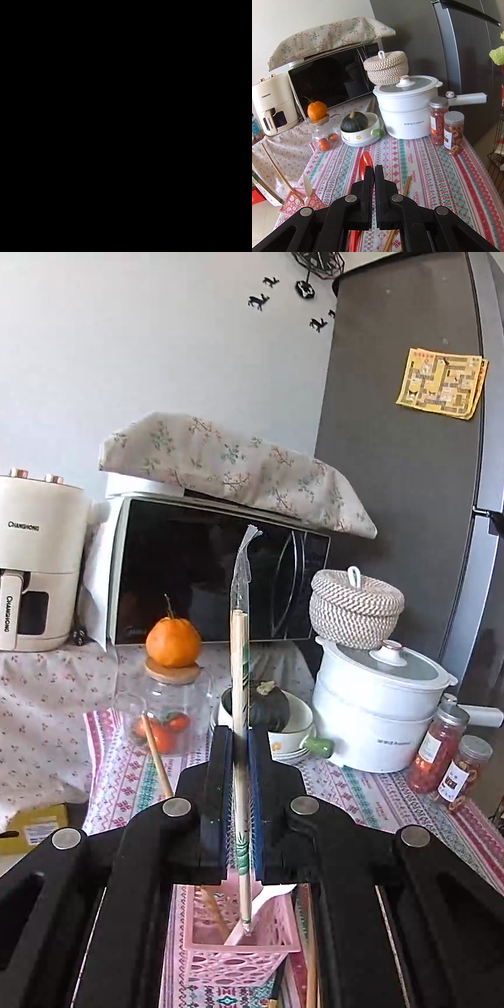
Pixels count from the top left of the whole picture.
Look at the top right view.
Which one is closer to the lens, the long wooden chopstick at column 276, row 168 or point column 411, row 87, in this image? the long wooden chopstick at column 276, row 168
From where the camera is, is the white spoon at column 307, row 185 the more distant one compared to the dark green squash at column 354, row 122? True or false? false
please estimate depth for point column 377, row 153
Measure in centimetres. 48.5 cm from the camera.
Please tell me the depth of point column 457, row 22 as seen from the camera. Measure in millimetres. The depth is 420 mm.
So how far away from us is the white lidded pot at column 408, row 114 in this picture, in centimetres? Roughly 44.2 cm from the viewpoint.
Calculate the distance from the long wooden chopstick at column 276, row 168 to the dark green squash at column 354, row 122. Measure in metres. About 0.315 m apart.
